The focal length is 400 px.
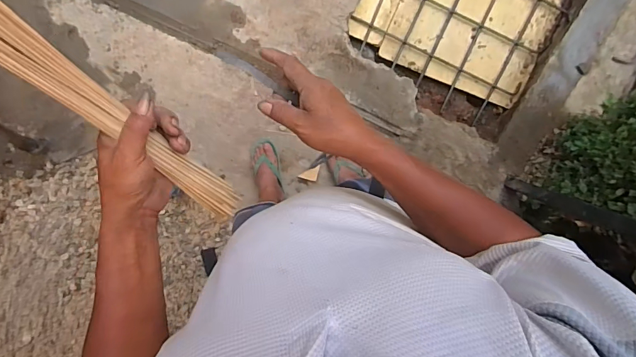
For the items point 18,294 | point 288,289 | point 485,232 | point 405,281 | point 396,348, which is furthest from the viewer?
point 18,294

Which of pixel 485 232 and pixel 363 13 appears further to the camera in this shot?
pixel 363 13

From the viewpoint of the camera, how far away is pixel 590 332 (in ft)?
0.829

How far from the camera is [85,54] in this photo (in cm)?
143.7

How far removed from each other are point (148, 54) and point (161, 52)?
0.050 meters

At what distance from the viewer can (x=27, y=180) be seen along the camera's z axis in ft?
4.963

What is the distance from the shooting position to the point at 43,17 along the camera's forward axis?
143.8cm

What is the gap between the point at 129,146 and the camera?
0.390 m

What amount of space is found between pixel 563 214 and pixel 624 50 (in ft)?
2.299

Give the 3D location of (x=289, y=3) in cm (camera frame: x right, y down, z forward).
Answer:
(-10.6, -63.9, 143.4)

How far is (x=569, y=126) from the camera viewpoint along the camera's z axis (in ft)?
4.434

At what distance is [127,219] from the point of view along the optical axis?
413 mm

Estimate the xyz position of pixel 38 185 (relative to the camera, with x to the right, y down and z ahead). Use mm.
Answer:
(-1068, 28, 1490)

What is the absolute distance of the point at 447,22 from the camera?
1.497m

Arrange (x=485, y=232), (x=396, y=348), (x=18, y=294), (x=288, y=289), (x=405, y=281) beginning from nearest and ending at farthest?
(x=396, y=348) → (x=405, y=281) → (x=288, y=289) → (x=485, y=232) → (x=18, y=294)

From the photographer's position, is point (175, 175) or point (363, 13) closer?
point (175, 175)

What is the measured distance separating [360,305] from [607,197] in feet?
3.279

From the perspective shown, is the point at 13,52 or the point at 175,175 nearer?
the point at 13,52

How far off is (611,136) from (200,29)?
4.432ft

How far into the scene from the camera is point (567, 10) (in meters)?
1.417

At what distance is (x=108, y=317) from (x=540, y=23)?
1.639 meters

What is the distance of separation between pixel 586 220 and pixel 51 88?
1106mm

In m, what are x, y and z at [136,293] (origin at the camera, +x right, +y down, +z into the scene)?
(-0.196, 0.124, 0.425)
